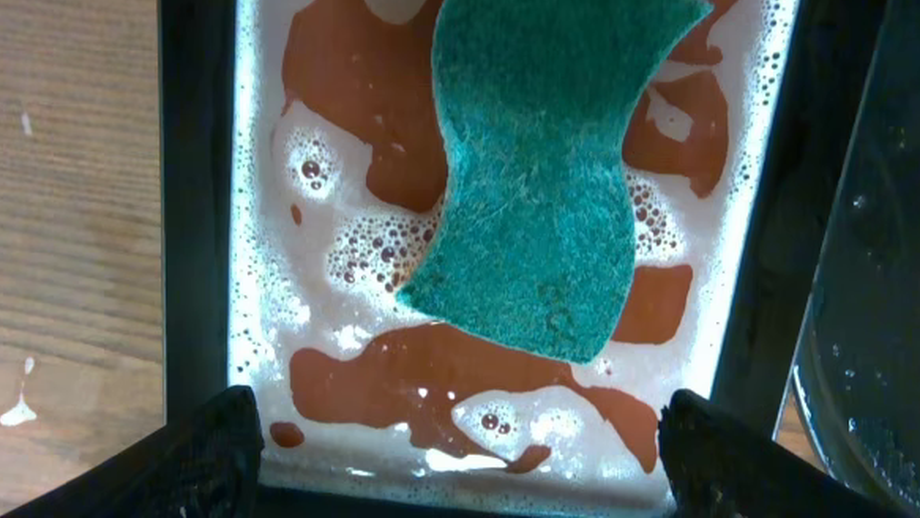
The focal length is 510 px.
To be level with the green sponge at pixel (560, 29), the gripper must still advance 3 inches.
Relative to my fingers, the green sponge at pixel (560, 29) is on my right.
